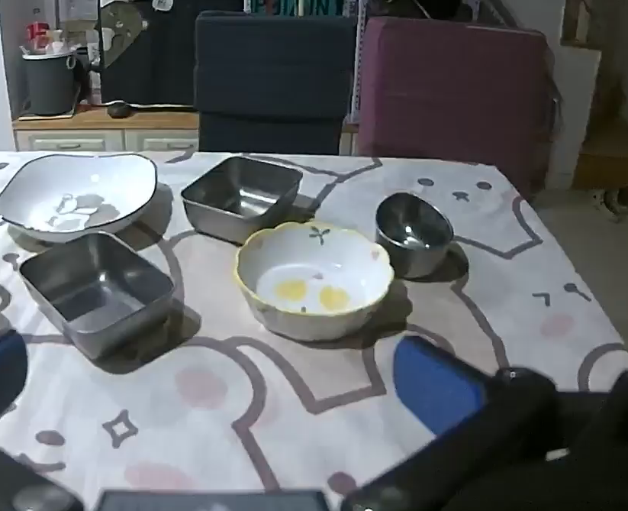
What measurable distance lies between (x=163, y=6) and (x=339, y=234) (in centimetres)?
188.9

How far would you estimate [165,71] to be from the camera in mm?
2173

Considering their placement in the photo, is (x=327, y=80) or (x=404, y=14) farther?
(x=404, y=14)

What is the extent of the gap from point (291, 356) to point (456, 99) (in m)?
1.846

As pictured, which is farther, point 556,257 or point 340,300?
point 556,257

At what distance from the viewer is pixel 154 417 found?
0.347 metres

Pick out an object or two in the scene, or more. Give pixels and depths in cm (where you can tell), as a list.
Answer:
- square steel tray (98, 289): 46.5 cm
- white dark-rimmed plate (75, 195): 59.6 cm
- bear-print cloth (211, 422): 35.1 cm
- flowered white bowl (312, 280): 49.9 cm
- small steel bowl (413, 233)

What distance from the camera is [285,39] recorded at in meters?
1.251

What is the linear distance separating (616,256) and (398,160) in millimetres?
1745

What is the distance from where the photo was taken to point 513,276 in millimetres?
526

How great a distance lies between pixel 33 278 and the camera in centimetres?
44.3

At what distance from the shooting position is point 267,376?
39.4cm

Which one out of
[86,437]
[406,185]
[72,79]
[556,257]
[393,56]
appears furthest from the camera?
[72,79]

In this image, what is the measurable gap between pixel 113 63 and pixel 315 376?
2125 mm

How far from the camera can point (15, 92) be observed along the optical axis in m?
2.114

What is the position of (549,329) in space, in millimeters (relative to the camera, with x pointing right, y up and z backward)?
(206, -66, -458)

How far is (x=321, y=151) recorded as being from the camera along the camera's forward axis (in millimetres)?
1416

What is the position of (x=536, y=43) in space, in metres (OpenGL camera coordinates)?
(0.906, 0.799, -1.997)
